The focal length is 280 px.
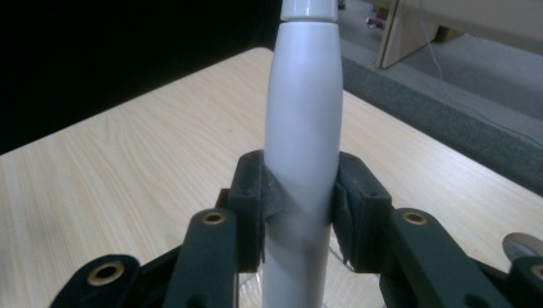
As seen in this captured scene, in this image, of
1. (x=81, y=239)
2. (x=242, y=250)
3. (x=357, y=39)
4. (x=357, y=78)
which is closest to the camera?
(x=242, y=250)

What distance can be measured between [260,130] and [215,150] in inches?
2.92

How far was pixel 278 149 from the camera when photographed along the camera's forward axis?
0.289 feet

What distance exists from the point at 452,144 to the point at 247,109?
4.357ft

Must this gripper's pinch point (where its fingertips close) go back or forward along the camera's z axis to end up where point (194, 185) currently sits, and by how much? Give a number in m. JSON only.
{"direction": "forward", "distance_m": 0.244}

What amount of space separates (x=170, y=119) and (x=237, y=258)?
0.419 m

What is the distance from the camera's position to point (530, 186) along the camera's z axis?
1174 millimetres

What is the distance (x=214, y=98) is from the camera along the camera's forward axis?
0.480 meters

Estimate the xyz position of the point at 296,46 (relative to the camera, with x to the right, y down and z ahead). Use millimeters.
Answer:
(8, -32, 83)

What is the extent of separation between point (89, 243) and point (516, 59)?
2191mm

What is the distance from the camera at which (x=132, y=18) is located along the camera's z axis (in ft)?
1.713

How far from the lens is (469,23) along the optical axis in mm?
1185

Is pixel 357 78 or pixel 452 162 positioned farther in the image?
pixel 357 78

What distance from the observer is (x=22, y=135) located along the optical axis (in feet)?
1.608

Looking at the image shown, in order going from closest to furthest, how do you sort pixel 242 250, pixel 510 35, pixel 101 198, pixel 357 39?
1. pixel 242 250
2. pixel 101 198
3. pixel 510 35
4. pixel 357 39

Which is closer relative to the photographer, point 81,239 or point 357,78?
point 81,239

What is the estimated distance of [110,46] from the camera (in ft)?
1.710

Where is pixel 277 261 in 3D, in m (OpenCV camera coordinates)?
(0.002, 0.037, 0.096)

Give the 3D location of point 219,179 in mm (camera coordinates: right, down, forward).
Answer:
(-67, 33, 362)

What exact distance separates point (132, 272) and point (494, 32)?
4.950 feet

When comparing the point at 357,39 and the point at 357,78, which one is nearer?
the point at 357,78

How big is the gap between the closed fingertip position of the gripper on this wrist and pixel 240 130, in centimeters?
31.7

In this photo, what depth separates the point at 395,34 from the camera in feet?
4.936

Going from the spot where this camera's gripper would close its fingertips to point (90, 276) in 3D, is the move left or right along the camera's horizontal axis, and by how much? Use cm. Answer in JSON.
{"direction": "left", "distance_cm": 4.5}

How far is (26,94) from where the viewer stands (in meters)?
0.471

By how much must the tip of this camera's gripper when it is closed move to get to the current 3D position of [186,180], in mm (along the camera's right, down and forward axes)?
(-119, 28, 250)

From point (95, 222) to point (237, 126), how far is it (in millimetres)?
223
